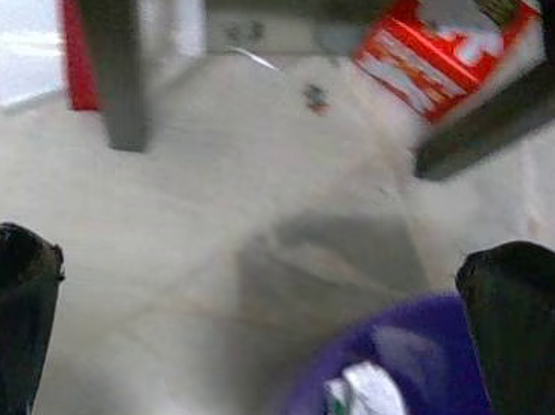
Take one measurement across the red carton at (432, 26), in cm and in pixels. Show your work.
Real size ≈ 11.4 cm
Endpoints: (399, 0), (490, 72)
Size in the image = sqrt((490 - 399)^2 + (72 - 0)^2) = 116 px
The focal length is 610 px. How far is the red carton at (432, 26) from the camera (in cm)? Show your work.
Depth = focal length * real size / size in the image = 610 * 11.4 / 116 = 59.9 cm
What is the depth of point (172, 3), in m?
0.546
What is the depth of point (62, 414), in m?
0.624
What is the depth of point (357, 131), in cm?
68.5
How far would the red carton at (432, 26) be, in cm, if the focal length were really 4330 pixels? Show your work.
Depth = focal length * real size / size in the image = 4330 * 11.4 / 116 = 425.5 cm
